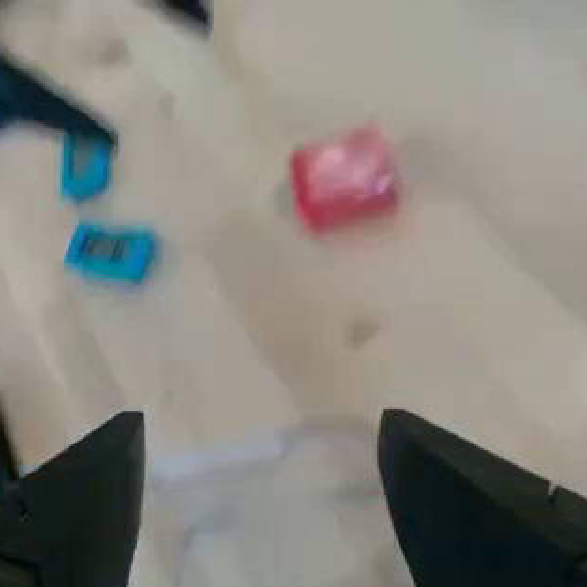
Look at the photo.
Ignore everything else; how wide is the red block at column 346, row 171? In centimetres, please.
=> 5.7 centimetres
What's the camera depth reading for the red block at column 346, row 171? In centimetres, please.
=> 35.1 centimetres
